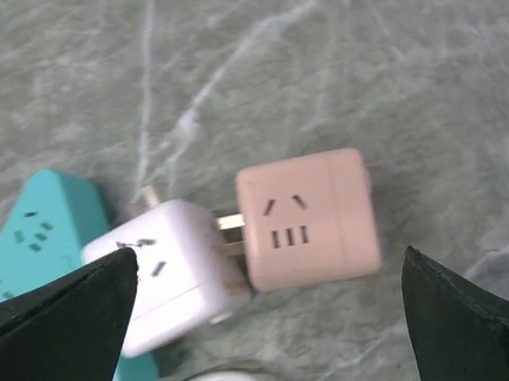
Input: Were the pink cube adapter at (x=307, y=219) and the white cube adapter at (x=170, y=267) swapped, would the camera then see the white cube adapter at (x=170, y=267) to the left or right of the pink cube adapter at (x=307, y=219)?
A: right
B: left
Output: A
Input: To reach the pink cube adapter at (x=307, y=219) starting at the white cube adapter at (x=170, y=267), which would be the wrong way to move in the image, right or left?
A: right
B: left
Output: B
